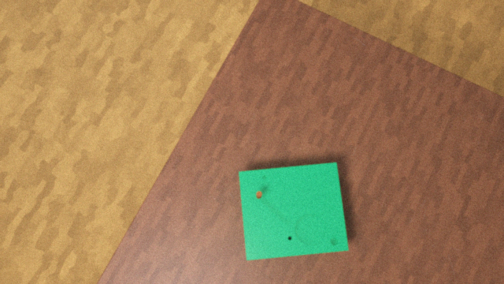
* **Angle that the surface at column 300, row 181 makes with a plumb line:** 90°
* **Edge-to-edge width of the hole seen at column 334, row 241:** 1.2 cm
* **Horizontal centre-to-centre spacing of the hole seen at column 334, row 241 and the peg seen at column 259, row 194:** 14.5 cm
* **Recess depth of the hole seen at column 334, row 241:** 0.6 cm
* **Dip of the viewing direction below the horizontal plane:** 78°
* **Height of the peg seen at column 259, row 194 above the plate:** 3.8 cm
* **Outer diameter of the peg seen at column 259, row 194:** 0.9 cm
